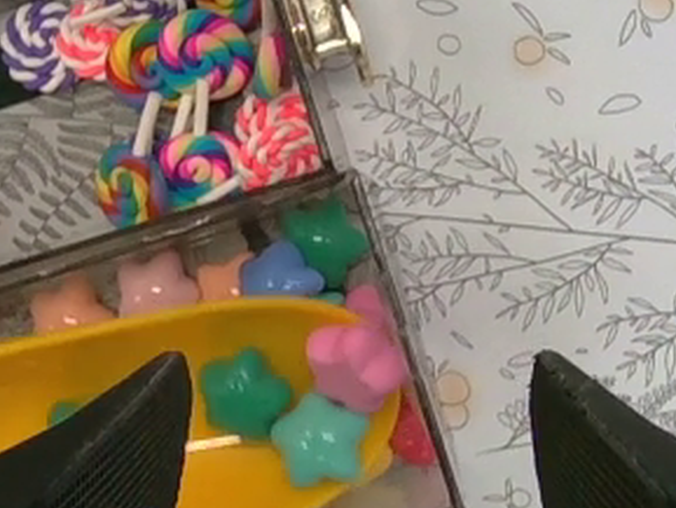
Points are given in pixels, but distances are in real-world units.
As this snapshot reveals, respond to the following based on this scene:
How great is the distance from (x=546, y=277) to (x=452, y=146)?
4.5cm

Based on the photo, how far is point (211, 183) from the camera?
0.247m

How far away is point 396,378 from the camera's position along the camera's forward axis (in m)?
0.214

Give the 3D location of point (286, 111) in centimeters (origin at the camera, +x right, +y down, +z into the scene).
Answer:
(-1.3, -3.8, 24.6)

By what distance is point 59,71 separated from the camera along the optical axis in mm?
261

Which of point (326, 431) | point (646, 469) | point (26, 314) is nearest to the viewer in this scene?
point (646, 469)

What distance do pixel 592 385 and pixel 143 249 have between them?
0.483 feet

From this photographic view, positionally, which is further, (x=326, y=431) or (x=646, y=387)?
(x=646, y=387)

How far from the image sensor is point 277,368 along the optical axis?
9.06 inches

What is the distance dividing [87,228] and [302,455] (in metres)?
0.098

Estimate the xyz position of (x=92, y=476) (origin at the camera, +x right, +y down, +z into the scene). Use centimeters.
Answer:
(-2.6, 2.4, 9.8)

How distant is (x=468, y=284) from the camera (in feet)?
0.850

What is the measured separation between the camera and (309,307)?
0.703ft

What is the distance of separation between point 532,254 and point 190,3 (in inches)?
4.59

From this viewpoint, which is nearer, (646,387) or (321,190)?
(321,190)

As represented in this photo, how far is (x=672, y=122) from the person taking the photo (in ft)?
0.828

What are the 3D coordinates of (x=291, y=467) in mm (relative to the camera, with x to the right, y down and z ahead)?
(-11, 51, 222)

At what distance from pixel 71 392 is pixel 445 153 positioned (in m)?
0.118

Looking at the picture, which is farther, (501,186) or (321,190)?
(501,186)

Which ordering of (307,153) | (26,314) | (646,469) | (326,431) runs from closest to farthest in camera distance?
(646,469), (326,431), (307,153), (26,314)

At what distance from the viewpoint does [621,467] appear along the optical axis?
0.312 ft

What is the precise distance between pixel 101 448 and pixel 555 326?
17.8 cm

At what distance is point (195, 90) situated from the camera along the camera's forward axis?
0.248 meters
